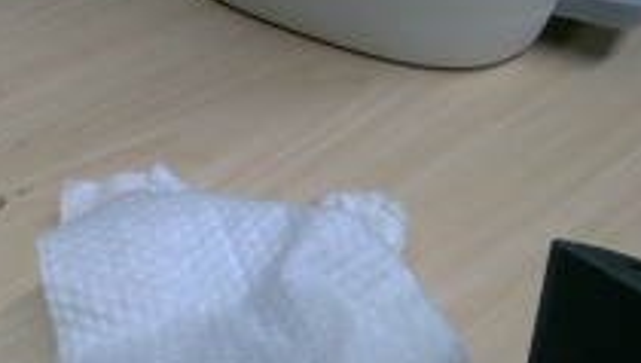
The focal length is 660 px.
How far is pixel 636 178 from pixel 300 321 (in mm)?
168

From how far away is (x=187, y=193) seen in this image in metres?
0.163

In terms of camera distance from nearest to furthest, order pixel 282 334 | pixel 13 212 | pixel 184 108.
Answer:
pixel 282 334 → pixel 13 212 → pixel 184 108

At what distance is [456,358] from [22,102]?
18.5 cm

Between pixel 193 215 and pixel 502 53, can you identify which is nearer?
pixel 193 215

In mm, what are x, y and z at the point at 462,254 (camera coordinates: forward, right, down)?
(213, 42, 23)

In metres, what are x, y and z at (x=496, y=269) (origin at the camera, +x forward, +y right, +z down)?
(0.211, 0.051, 0.027)

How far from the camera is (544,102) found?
0.280m

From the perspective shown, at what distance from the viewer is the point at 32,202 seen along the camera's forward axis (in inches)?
7.99

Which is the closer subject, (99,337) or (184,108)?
(99,337)

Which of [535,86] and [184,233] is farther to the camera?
[535,86]

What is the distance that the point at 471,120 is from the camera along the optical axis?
266 millimetres

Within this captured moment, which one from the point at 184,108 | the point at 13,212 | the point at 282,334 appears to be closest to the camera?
the point at 282,334

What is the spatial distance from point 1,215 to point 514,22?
8.03 inches

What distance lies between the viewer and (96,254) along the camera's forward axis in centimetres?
14.4

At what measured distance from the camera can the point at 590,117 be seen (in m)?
0.277

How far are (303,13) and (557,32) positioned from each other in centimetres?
11.6

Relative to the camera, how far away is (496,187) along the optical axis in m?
0.239

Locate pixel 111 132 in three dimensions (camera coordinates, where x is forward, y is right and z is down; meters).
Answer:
(0.233, -0.076, -0.018)

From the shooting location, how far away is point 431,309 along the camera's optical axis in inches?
5.58

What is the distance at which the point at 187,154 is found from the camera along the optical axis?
23.1cm

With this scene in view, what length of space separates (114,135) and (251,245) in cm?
10.5

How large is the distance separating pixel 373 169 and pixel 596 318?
14.6cm
